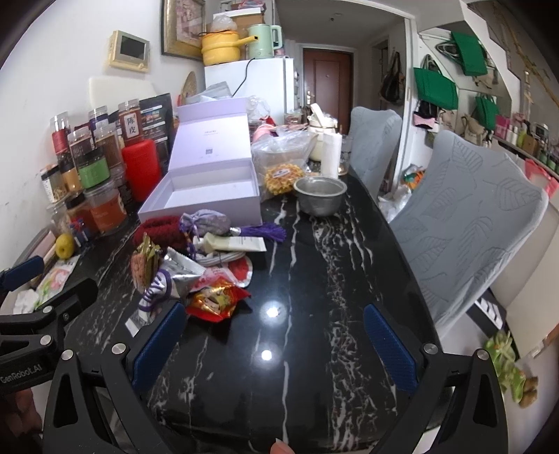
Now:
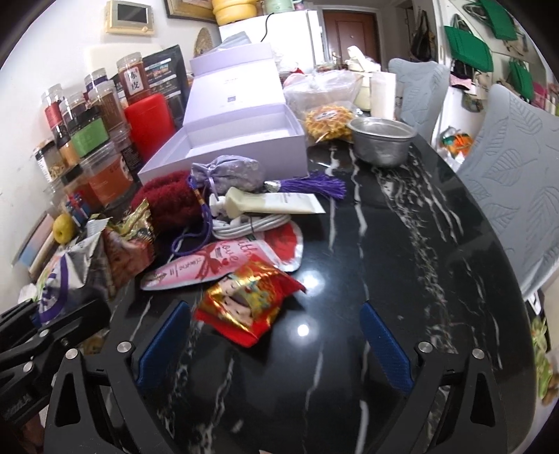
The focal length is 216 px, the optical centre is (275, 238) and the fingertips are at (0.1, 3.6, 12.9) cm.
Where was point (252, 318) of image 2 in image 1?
[220, 310]
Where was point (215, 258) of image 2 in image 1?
[197, 278]
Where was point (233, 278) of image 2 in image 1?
[209, 287]
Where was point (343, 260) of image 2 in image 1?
[277, 281]
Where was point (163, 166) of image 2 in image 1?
[158, 210]
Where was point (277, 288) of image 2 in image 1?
[234, 294]
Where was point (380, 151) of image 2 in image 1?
[315, 205]
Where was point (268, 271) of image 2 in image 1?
[230, 284]
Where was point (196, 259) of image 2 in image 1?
[184, 278]
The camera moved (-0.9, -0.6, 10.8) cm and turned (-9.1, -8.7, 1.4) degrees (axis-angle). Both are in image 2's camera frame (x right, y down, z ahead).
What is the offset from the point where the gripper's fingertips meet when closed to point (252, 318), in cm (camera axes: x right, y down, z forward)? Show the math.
Same point in image 1: (220, 310)
Lens distortion: too large to triangulate
Depth ≈ 12.5 cm
Right of the camera ≈ -1.4 cm
Down from the camera ≈ 4.9 cm
Offset = (right, down, depth) - fingertips = (-1.4, 4.9, 12.5) - (0.1, 3.6, 12.9) = (-1.5, 1.3, -0.4) cm
Would the fingertips close on that exact spot? maybe
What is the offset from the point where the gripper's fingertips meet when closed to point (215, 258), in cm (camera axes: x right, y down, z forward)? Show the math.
Same point in image 1: (197, 278)
Lens distortion: too large to triangulate
Depth ≈ 17.6 cm
Right of the camera = (x - centre x) · depth / focal length = (215 - 275) · 17.6 / 216 = -4.9 cm
Down from the camera = (y - centre y) · depth / focal length = (258 - 238) · 17.6 / 216 = 1.6 cm
Offset = (right, down, depth) - fingertips = (-4.9, 1.6, 17.6) - (0.1, 3.6, 12.9) = (-5.0, -2.0, 4.7) cm
Would the fingertips close on that exact spot? no
